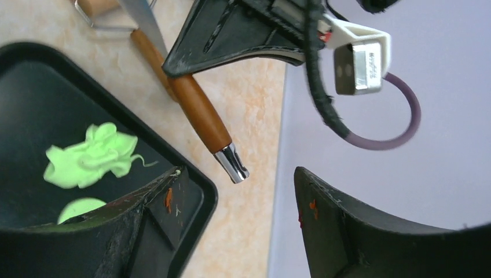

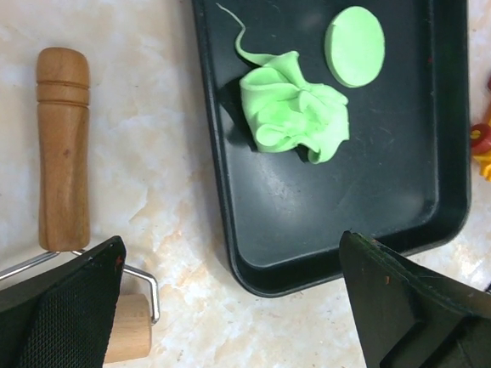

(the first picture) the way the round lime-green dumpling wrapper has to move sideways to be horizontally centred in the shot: right.
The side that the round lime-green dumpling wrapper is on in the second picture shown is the right.
